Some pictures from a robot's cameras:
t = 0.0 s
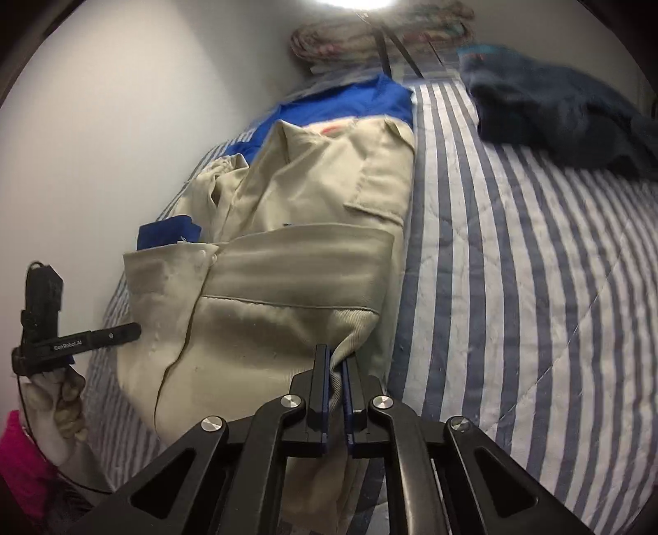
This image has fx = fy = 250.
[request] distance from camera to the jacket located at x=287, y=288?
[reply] approximately 131 millimetres
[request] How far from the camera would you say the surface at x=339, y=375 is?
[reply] approximately 97 millimetres
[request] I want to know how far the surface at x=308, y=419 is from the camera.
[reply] approximately 71 millimetres
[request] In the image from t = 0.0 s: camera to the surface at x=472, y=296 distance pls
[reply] approximately 137 millimetres
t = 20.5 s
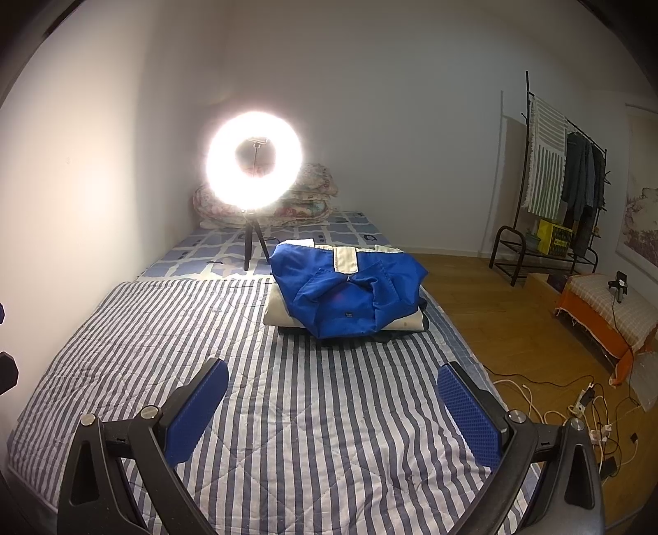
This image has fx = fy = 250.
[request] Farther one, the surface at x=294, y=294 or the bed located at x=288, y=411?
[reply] the surface at x=294, y=294
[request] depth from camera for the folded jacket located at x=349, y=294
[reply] approximately 455 millimetres
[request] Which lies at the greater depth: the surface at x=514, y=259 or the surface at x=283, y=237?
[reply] the surface at x=514, y=259
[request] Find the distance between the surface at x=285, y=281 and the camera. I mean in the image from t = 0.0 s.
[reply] approximately 133 millimetres
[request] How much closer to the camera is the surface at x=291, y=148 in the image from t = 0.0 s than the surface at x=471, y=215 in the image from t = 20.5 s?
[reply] 1639 millimetres
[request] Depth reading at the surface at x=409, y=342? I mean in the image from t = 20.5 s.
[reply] approximately 449 millimetres
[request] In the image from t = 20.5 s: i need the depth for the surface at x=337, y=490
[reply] approximately 213 millimetres
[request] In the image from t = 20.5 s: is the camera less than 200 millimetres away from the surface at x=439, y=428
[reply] no
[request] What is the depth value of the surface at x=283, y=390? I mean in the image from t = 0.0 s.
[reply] approximately 115 millimetres
